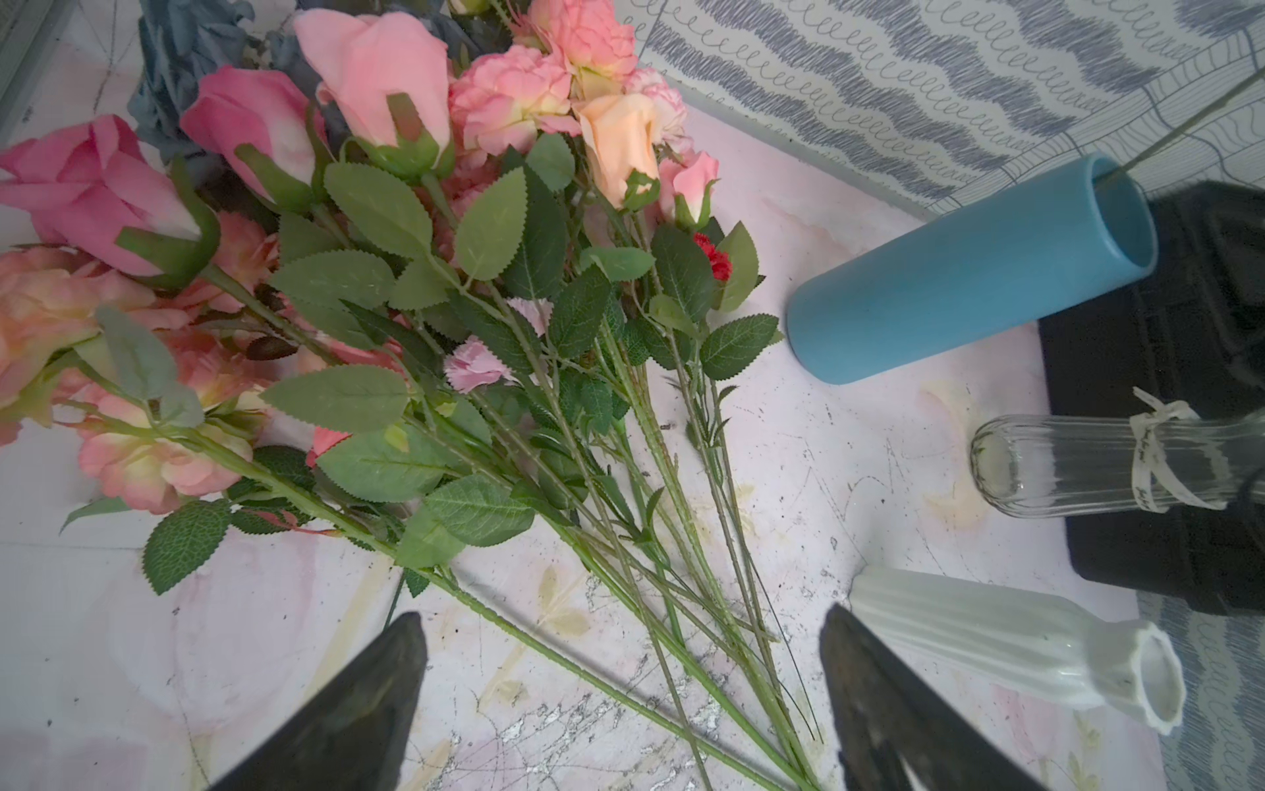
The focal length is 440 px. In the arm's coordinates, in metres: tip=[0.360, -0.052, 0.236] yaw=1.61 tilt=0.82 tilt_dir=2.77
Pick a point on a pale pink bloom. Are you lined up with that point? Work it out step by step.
Pale pink bloom: pixel (511, 97)
Where the gripper would land if lowered straight down: (494, 553)
Gap right in the picture ≈ -0.022 m (as if seen from straight overhead; perspective puts the point's pixel right of the landing spot)
Gap up in the picture ≈ 0.205 m
Picture right, in the arm's axes = (cos(yaw), sin(yaw)) = (cos(1.61), sin(1.61)) = (-0.039, 0.999)
Picture up, in the arm's axes = (-sin(yaw), cos(yaw)) = (-0.999, -0.039)
Move = gap right * picture right + gap up * picture up = -0.022 * (-0.039, 0.999) + 0.205 * (-0.999, -0.039) = (-0.204, -0.030) m
New position = tip + move = (0.360, -0.052) + (-0.204, -0.030) = (0.156, -0.082) m
Length of the move = sqrt((-0.204)^2 + (-0.030)^2) = 0.206 m
Lined up (within 0.02 m)? 0.206 >= 0.02, so no
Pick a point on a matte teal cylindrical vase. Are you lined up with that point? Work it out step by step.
Matte teal cylindrical vase: pixel (1051, 242)
Where the gripper would land if lowered straight down: (494, 553)
Gap right in the picture ≈ 0.263 m
Gap up in the picture ≈ 0.157 m
Picture right, in the arm's axes = (cos(yaw), sin(yaw)) = (cos(1.61), sin(1.61)) = (-0.039, 0.999)
Picture up, in the arm's axes = (-sin(yaw), cos(yaw)) = (-0.999, -0.039)
Move = gap right * picture right + gap up * picture up = 0.263 * (-0.039, 0.999) + 0.157 * (-0.999, -0.039) = (-0.167, 0.257) m
New position = tip + move = (0.360, -0.052) + (-0.167, 0.257) = (0.193, 0.205) m
Length of the move = sqrt((-0.167)^2 + 0.257^2) = 0.306 m
Lined up (within 0.02 m)? 0.306 >= 0.02, so no
